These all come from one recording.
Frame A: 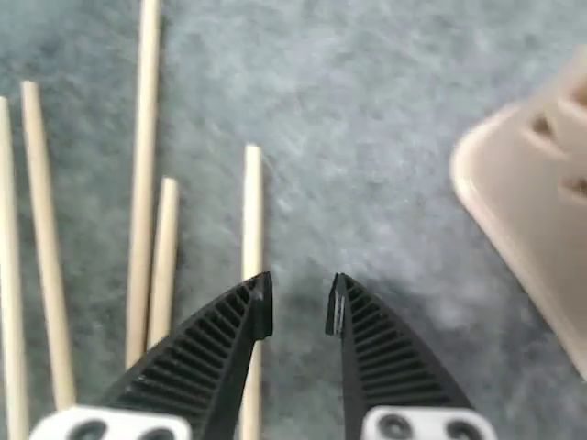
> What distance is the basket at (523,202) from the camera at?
0.119 meters
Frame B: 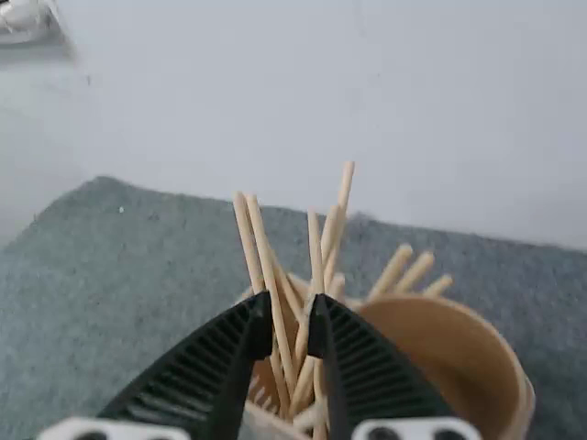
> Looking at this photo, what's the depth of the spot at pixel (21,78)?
0.556 meters
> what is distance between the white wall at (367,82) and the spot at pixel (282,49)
0.085 meters
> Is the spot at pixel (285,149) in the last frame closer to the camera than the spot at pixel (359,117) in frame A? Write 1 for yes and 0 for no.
0
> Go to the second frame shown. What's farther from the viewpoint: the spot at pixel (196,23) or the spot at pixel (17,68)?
the spot at pixel (17,68)
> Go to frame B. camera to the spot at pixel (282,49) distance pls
0.386 meters
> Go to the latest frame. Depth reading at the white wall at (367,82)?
0.376 meters
